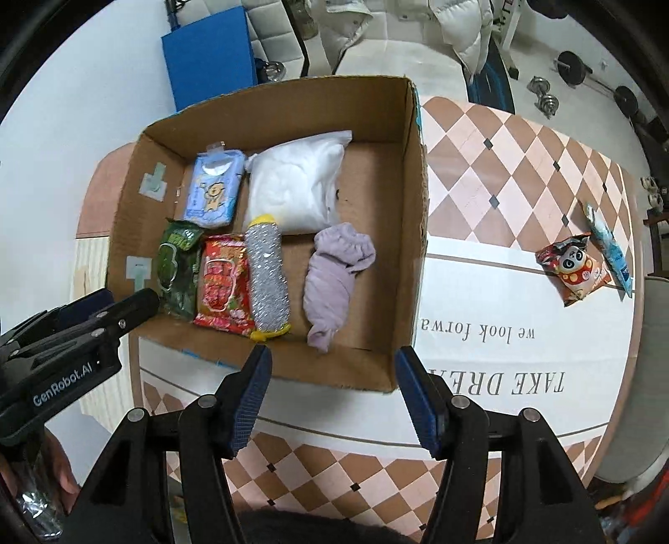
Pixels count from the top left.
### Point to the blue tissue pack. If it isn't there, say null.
column 215, row 191

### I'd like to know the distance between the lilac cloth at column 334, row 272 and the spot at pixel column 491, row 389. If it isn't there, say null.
Around 0.227 m, point to point.

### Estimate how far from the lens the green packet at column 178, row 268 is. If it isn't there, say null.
Somewhere near 0.264 m.

